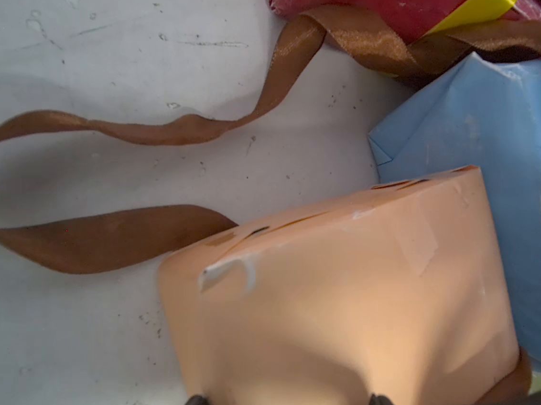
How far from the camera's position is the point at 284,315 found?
0.081 metres

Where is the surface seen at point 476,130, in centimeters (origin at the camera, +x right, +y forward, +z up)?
(8.7, 13.1, 2.8)

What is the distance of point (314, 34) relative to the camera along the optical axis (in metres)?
0.159

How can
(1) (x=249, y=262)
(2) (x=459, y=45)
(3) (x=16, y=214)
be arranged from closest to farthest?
(1) (x=249, y=262), (3) (x=16, y=214), (2) (x=459, y=45)

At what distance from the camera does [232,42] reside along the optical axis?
0.512ft

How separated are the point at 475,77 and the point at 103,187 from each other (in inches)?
5.87

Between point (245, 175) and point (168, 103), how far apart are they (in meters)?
0.042

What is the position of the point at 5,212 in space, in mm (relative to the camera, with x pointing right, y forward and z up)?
(-84, 111, -3)

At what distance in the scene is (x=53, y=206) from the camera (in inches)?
4.58

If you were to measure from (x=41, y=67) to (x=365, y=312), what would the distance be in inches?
5.24

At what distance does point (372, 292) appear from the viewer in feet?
0.310

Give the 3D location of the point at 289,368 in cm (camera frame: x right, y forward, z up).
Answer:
(0.5, 8.0, -4.0)

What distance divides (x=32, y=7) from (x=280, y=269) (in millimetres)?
122

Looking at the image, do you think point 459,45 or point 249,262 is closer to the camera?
point 249,262

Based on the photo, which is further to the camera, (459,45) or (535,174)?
(459,45)

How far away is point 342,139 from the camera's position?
0.589ft

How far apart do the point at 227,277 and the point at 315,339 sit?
0.096ft

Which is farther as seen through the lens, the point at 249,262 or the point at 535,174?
the point at 535,174

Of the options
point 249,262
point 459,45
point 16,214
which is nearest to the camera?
point 249,262

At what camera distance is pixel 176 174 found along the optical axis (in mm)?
136

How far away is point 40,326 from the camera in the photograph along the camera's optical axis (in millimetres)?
110

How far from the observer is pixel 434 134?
147 mm

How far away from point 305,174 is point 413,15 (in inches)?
3.24
